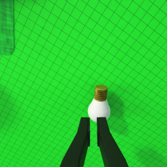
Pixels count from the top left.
Operator: From the camera, how far is the bulb? Don't use digits.
Robot: Nineteen centimetres
